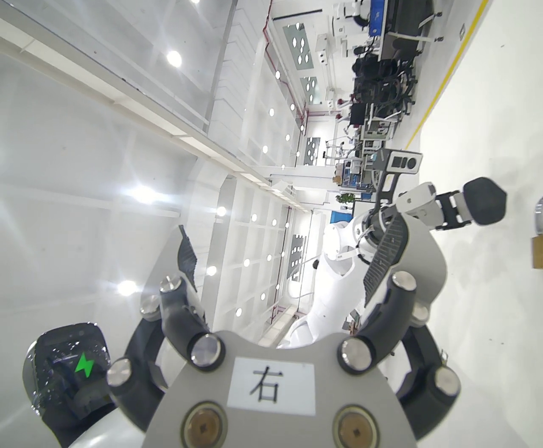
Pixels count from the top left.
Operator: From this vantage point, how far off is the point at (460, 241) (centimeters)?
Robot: Roughly 36.1 cm from the viewpoint.
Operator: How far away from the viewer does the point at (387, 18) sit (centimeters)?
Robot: It's about 224.6 cm away.
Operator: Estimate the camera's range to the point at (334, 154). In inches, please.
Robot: About 251.8 in from the camera.
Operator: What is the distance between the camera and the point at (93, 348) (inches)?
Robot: Around 17.7 in.
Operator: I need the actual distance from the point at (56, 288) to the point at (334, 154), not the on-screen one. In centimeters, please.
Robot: It's about 688.1 cm.
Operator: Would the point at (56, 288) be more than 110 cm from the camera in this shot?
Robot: yes
